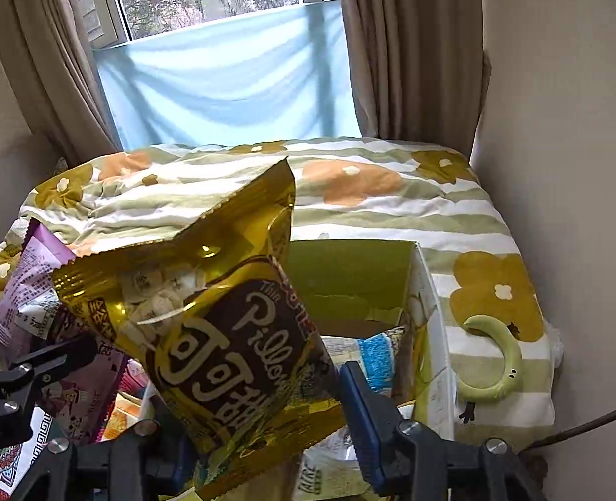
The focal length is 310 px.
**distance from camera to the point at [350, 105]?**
approx. 50.3 inches

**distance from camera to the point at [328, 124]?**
approx. 52.8 inches

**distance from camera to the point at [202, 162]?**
approx. 41.2 inches

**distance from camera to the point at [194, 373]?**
approx. 2.8 inches

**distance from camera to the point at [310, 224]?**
approx. 30.9 inches

